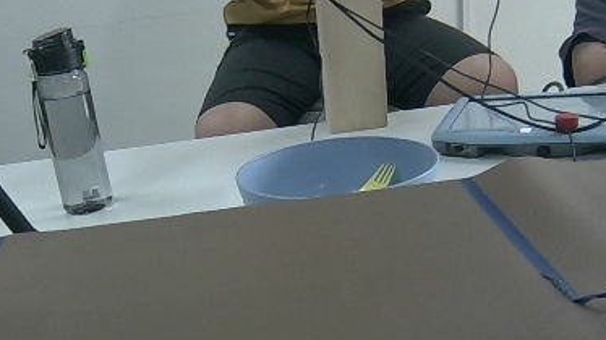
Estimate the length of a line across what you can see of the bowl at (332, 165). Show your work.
Physical size ~ 19.5 cm
Edge pixels: (237, 180), (436, 152)
Size in pixels = sqrt((436 - 237)**2 + (180 - 152)**2) = 201 px
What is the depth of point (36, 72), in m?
0.939
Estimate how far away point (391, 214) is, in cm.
58.0
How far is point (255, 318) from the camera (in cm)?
45.7
